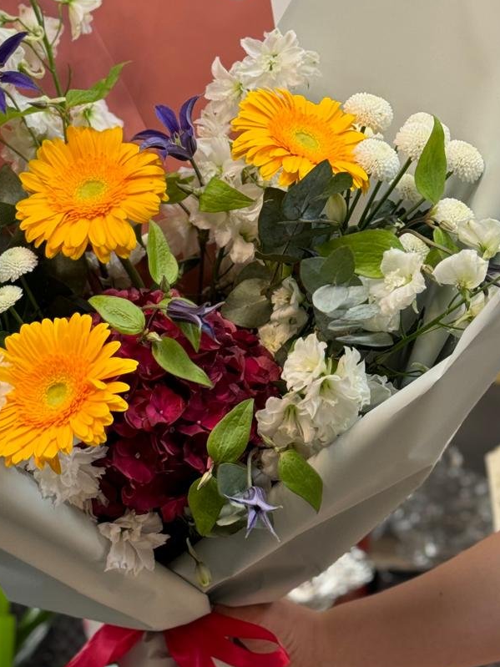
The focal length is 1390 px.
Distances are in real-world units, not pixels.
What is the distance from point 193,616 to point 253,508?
0.56 feet

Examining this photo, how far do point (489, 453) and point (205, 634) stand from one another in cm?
117

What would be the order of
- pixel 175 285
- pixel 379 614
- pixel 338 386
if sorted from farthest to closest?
pixel 379 614 → pixel 175 285 → pixel 338 386

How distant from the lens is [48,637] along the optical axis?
5.73 feet

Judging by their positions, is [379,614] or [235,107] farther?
[379,614]

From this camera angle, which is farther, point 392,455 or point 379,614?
point 379,614

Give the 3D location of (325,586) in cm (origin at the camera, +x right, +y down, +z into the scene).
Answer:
(9, 31, 177)

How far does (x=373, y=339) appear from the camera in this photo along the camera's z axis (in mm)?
677

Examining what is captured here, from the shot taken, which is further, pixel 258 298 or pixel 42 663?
pixel 42 663

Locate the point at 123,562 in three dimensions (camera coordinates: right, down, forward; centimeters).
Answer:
(-6, 12, 72)

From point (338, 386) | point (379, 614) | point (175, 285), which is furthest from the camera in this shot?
point (379, 614)

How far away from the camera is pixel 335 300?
652 millimetres

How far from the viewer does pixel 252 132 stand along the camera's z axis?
0.64 meters

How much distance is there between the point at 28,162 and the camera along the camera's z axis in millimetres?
727

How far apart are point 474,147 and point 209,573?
0.89 feet

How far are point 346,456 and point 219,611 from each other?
210mm

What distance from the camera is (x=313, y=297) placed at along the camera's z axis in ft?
2.14

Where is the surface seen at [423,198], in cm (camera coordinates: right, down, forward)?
(9, -7, 70)

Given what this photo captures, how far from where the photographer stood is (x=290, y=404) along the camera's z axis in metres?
0.65

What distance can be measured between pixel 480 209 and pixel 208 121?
6.0 inches

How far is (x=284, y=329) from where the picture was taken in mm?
688

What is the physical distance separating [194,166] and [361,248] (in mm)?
96

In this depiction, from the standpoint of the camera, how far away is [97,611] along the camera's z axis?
794mm
